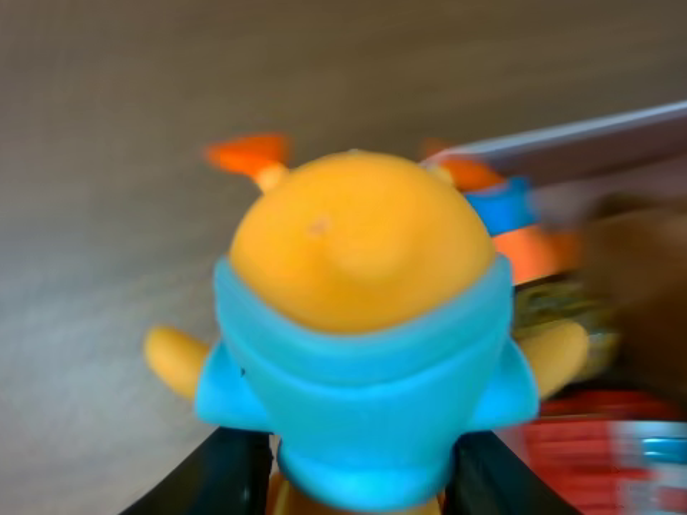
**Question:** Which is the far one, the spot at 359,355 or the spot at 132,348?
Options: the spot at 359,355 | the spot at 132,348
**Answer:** the spot at 132,348

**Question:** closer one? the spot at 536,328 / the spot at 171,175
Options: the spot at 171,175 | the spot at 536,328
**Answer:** the spot at 536,328

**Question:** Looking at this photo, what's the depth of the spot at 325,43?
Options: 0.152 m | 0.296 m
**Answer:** 0.296 m

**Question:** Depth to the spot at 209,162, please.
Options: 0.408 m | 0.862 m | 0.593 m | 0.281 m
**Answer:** 0.281 m

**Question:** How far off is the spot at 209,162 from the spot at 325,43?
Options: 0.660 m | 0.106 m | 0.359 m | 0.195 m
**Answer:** 0.106 m

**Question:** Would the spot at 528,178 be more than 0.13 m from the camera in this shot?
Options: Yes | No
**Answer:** Yes

